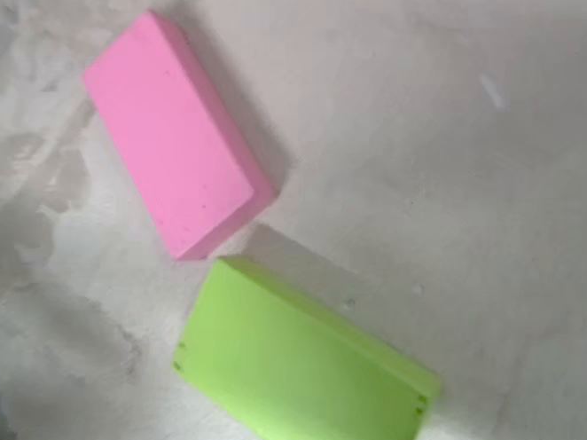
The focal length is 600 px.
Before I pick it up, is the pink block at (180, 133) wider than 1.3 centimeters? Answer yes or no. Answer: Yes.
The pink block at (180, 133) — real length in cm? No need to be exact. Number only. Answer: 6
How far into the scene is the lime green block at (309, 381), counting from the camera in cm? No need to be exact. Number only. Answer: 14
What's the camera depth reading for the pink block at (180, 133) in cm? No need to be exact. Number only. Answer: 16
